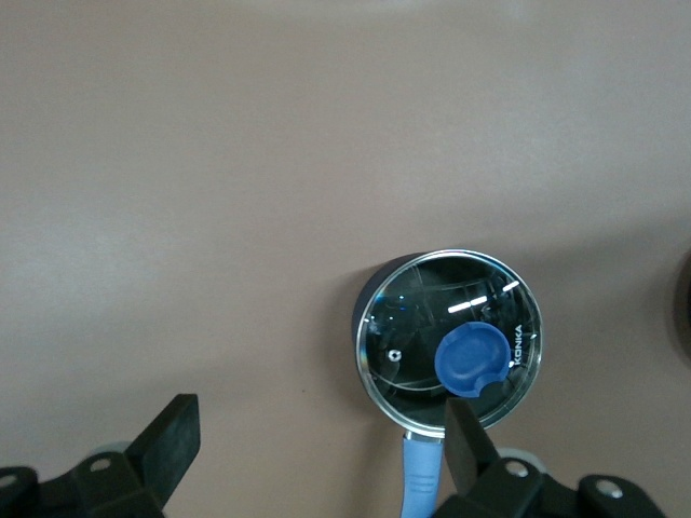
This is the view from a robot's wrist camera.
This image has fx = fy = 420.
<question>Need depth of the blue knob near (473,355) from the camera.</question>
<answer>334 mm</answer>
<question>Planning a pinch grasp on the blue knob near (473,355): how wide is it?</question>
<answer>63 mm</answer>
